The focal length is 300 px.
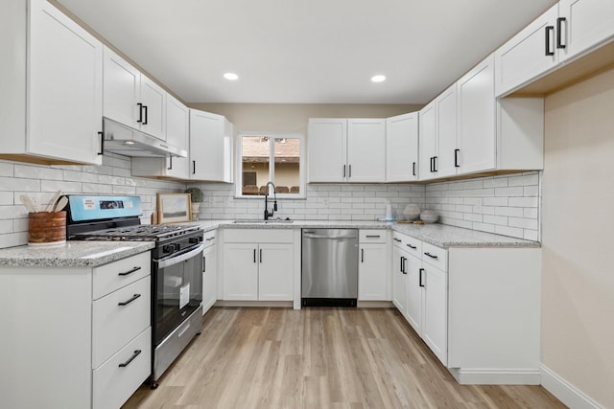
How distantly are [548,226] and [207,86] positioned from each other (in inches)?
136

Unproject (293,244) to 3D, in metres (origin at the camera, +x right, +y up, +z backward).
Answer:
(-0.16, -0.46, -3.40)

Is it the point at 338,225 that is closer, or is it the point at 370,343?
the point at 370,343

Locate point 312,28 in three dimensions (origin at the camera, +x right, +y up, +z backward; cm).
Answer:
(4, 135, -229)

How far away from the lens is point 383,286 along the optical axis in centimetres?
340

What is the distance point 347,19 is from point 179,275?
228cm

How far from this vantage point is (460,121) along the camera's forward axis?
2471 millimetres

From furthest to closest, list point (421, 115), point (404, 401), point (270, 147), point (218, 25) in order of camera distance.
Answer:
point (270, 147)
point (421, 115)
point (218, 25)
point (404, 401)

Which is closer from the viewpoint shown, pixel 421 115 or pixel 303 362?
pixel 303 362

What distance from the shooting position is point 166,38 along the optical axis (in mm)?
2465

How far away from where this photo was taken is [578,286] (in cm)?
176

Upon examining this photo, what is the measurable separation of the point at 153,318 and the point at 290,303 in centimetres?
176

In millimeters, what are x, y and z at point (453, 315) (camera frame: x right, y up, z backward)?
(1001, -761, -2055)

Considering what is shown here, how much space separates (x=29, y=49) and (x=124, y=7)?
0.86 m

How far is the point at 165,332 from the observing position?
2090 millimetres

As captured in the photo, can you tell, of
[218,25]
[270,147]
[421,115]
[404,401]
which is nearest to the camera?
[404,401]

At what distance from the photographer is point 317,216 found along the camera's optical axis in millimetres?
4086

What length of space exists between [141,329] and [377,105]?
363 cm

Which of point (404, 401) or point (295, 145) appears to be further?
point (295, 145)

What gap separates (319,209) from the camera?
13.4ft

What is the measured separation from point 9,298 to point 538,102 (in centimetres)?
325

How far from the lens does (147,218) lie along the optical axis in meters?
3.11

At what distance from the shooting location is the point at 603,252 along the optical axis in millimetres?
1617
